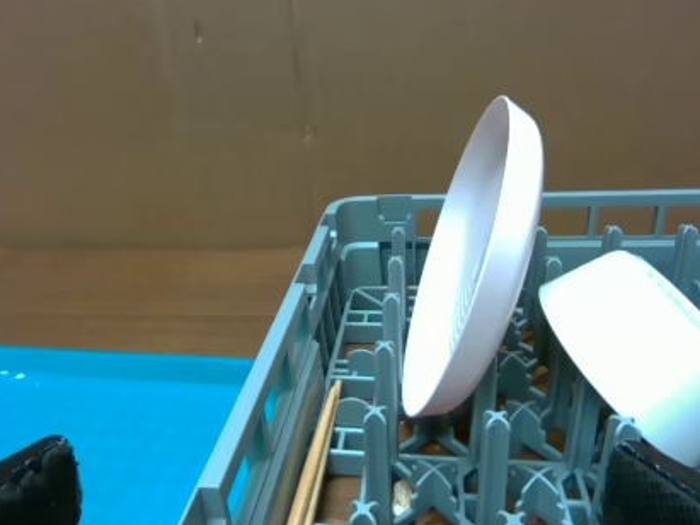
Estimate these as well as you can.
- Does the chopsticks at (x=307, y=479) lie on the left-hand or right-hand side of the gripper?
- Confirmed: left.
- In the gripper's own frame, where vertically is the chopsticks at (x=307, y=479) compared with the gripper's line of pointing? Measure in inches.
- Roughly 6.1 inches down.
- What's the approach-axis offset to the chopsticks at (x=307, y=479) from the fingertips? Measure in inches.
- Around 5.9 inches to go.
